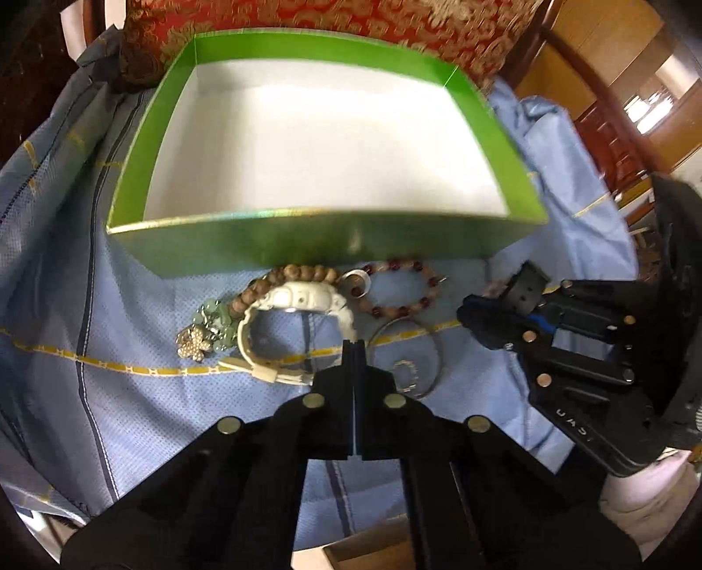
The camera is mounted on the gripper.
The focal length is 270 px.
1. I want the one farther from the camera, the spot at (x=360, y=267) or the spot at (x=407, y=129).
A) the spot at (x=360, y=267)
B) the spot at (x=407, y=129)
B
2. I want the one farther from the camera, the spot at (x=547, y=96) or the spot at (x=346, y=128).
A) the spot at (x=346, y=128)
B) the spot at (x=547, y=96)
B
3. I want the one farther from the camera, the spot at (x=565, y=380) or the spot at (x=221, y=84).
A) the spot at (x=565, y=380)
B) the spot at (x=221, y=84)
B
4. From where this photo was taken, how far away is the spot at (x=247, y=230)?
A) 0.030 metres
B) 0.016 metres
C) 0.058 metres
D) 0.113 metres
D
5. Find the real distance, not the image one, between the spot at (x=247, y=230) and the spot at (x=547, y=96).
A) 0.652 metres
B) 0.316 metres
A
